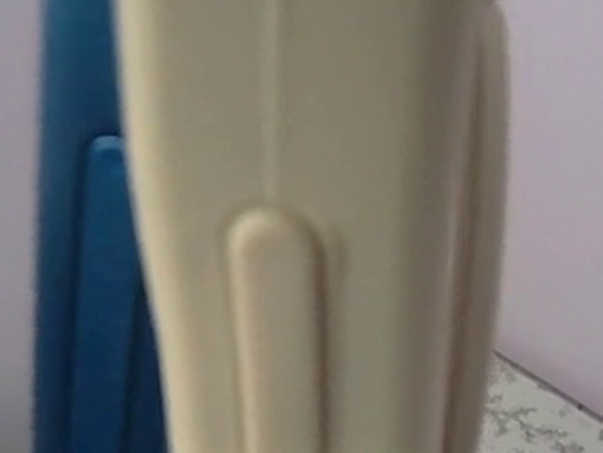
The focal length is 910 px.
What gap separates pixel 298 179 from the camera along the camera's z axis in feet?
0.138

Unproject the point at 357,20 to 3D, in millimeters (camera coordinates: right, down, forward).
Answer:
(2, -9, 40)

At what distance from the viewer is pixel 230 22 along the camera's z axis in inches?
1.57

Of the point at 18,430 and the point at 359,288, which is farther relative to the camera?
the point at 18,430

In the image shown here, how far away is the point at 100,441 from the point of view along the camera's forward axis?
2.03 inches

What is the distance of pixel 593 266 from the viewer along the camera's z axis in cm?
52.3

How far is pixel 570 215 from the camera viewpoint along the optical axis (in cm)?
52.0

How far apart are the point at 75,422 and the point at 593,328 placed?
21.11 inches

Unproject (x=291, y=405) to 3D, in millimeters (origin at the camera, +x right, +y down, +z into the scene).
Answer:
(0, 9, 46)

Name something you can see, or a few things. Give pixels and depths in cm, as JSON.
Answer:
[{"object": "case", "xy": [294, 105], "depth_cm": 4.1}, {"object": "phone", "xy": [81, 313], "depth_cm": 5.0}]

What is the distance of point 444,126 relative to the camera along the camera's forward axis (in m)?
0.042

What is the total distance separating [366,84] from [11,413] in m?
0.722

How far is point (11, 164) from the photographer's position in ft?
2.132

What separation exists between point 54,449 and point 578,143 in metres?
0.468

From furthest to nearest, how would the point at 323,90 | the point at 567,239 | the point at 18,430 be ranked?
the point at 18,430, the point at 567,239, the point at 323,90

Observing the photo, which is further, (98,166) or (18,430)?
(18,430)

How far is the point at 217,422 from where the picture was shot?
0.152ft
